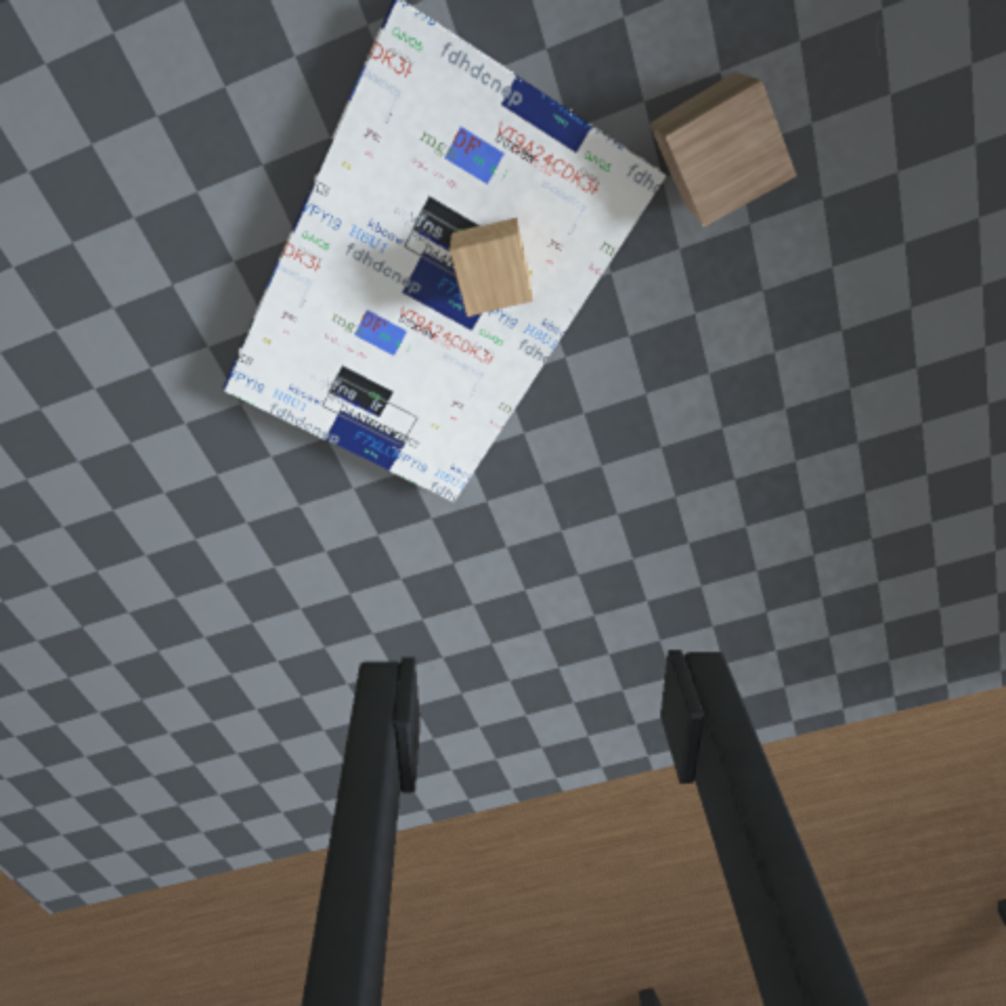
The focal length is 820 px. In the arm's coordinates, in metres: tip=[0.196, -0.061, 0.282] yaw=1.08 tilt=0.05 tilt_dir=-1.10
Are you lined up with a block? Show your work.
Block: at (491, 267)
Going straight down, the gripper lands at: (512, 292)
Error right in the image ≈ -0.009 m
Error up in the image ≈ 0.010 m
Image right, in the arm's axes = (cos(yaw), sin(yaw)) = (cos(1.08), sin(1.08)) = (0.471, 0.882)
Image up, in the arm's axes = (-sin(yaw), cos(yaw)) = (-0.882, 0.471)
Move = error right · image right + error up · image up = -0.009 · (0.471, 0.882) + 0.010 · (-0.882, 0.471) = (-0.013, -0.003) m
Goal = tip + move = (0.196, -0.061) + (-0.013, -0.003) = (0.183, -0.064) m
Length of the move = √((-0.013)² + (-0.003)²) = 0.013 m
Lined up (within 0.02 m)? 0.013 < 0.02, so yes
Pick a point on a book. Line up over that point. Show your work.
Book: at (384, 271)
Going straight down, the gripper lands at: (512, 292)
Error right in the image ≈ -0.055 m
Error up in the image ≈ 0.000 m
Image right, in the arm's axes = (cos(yaw), sin(yaw)) = (cos(1.08), sin(1.08)) = (0.471, 0.882)
Image up, in the arm's axes = (-sin(yaw), cos(yaw)) = (-0.882, 0.471)
Move = error right · image right + error up · image up = -0.055 · (0.471, 0.882) + 0.000 · (-0.882, 0.471) = (-0.026, -0.049) m
Goal = tip + move = (0.196, -0.061) + (-0.026, -0.049) = (0.170, -0.110) m
Length of the move = √((-0.026)² + (-0.049)²) = 0.055 m
Lined up before the move (within 0.02 m)? 0.055 ≥ 0.02, so no
